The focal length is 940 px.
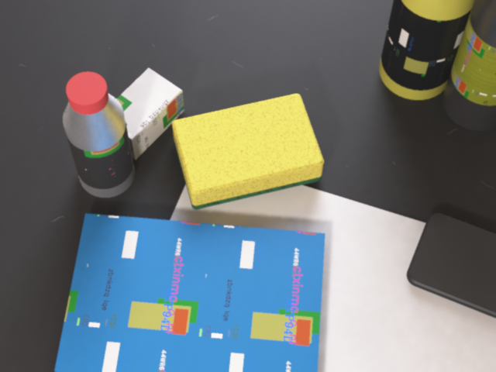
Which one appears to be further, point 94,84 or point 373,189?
point 373,189

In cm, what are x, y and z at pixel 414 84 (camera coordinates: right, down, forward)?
(14.7, -8.9, 82.9)

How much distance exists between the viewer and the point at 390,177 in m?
0.808

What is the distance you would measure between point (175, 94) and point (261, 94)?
0.279 feet

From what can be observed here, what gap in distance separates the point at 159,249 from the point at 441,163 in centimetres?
25.6

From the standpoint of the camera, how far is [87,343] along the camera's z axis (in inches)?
28.28

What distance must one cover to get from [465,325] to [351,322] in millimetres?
90

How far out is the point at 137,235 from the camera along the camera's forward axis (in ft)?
2.505

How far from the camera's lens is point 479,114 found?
2.659 ft

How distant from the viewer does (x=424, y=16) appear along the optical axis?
75.1cm

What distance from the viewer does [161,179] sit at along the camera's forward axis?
806 mm

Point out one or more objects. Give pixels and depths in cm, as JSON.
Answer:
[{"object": "box", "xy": [149, 109], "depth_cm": 80.1}]

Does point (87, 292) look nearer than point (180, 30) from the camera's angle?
Yes

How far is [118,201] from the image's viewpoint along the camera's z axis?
2.608ft

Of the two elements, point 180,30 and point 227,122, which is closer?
point 227,122

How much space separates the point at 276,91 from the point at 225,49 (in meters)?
0.066

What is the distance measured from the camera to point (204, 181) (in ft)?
2.521

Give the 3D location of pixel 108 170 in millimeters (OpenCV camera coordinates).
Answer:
(-113, -12, 759)
